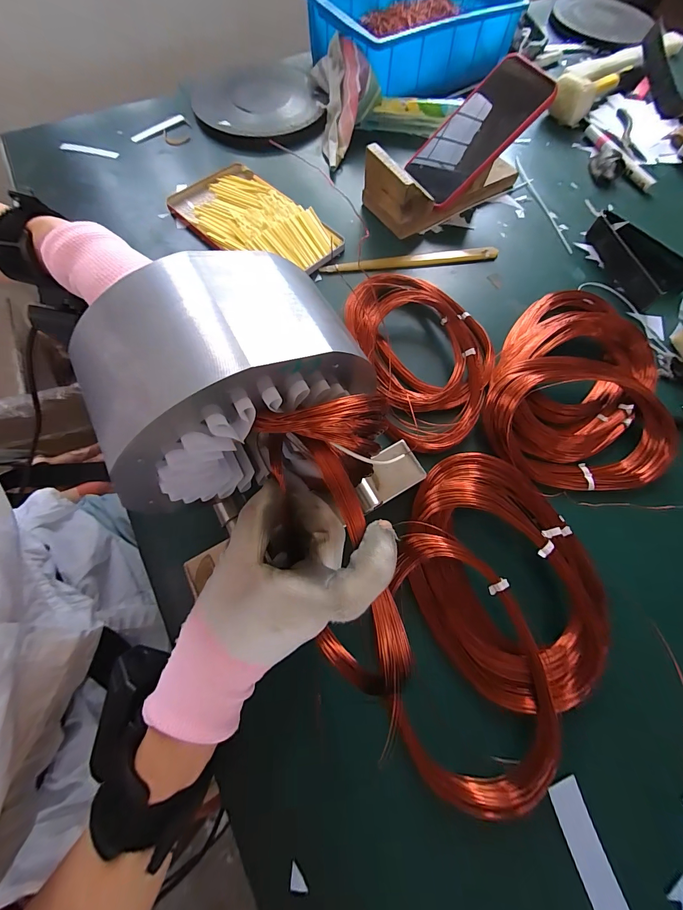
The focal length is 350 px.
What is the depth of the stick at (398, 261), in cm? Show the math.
Opposite edges: (318, 270), (498, 253)
True size ≈ 21.6 cm
Apparent size = √((498 - 318)² + (270 - 253)²) = 181 px
Distance from the camera = focal length × true size / apparent size = 350 × 21.6 / 181 = 41.8 cm
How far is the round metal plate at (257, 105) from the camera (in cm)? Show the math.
Opposite edges: (194, 115), (318, 94)
True size ≈ 18.8 cm
Apparent size = √((318 - 194)² + (115 - 94)²) = 126 px
Distance from the camera = focal length × true size / apparent size = 350 × 18.8 / 126 = 52.2 cm
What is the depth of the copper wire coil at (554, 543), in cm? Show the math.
Opposite edges: (430, 470), (587, 696)
True size ≈ 21.2 cm
Apparent size = √((587 - 430)² + (696 - 470)²) = 275 px
Distance from the camera = focal length × true size / apparent size = 350 × 21.2 / 275 = 27.0 cm
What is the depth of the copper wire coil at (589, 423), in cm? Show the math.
Opposite edges: (578, 290), (578, 491)
True size ≈ 19.6 cm
Apparent size = 491 - 290 = 201 px
Distance from the camera = focal length × true size / apparent size = 350 × 19.6 / 201 = 34.1 cm
